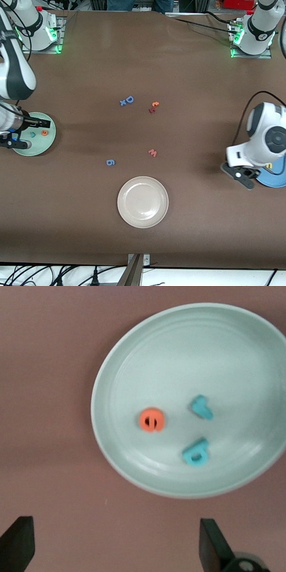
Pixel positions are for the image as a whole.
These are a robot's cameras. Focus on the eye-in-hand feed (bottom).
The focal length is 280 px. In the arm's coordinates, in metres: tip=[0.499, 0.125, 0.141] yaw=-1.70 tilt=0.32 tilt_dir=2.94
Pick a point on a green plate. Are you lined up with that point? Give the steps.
Green plate: pixel (266, 341)
Going straight down, the gripper lands at: (129, 421)
Gap right in the image: about 0.121 m
Gap up in the image: about 0.083 m
Image right, in the arm's axes = (cos(yaw), sin(yaw)) = (cos(-1.70), sin(-1.70)) = (-0.129, -0.992)
Image up, in the arm's axes = (-sin(yaw), cos(yaw)) = (0.992, -0.129)
Move = gap right * image right + gap up * image up = 0.121 * (-0.129, -0.992) + 0.083 * (0.992, -0.129) = (0.067, -0.131) m
Target = tip + move = (0.499, 0.125) + (0.067, -0.131) = (0.566, -0.006) m
Length of the move = sqrt(0.067^2 + (-0.131)^2) = 0.147 m
Lined up (within 0.02 m)? 0.147 >= 0.02, so no
